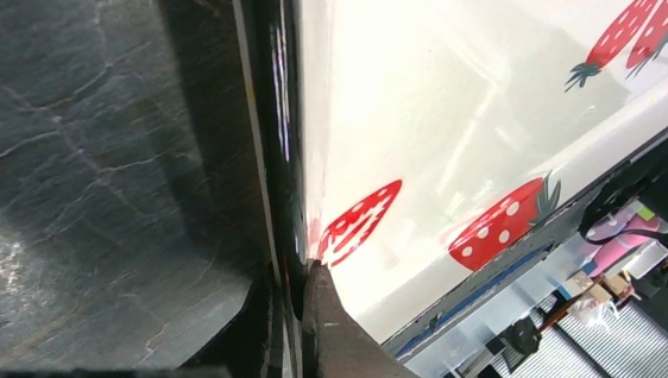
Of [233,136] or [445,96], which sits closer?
[233,136]

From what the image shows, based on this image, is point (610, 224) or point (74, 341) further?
point (610, 224)

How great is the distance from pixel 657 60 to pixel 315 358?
250mm

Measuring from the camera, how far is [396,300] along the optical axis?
0.267 metres

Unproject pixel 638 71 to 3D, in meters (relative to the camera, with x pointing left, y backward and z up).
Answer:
(-0.142, -0.252, 0.055)

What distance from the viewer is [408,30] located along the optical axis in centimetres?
10.8

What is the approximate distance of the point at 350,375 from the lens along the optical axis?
2.90 inches

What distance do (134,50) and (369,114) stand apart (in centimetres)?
6.2

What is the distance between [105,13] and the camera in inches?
2.55

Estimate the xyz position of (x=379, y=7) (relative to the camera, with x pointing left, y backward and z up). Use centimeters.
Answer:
(-0.8, -9.7, 3.3)

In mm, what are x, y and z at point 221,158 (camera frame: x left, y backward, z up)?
(22, -100, 6)

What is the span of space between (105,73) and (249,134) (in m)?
0.034

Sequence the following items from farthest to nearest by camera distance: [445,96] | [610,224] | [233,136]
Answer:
[610,224] → [445,96] → [233,136]

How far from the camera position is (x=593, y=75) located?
21.1 centimetres

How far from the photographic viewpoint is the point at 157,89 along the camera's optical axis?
0.258 feet

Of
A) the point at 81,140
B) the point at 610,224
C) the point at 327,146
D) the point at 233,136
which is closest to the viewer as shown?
the point at 81,140

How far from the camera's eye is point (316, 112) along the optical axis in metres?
0.105

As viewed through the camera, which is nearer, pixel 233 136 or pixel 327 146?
pixel 233 136

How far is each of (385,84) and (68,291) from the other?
80mm

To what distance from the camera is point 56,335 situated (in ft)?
0.344

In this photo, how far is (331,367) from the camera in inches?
3.00

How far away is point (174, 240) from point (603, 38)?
163 millimetres

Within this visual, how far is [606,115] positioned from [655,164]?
269mm
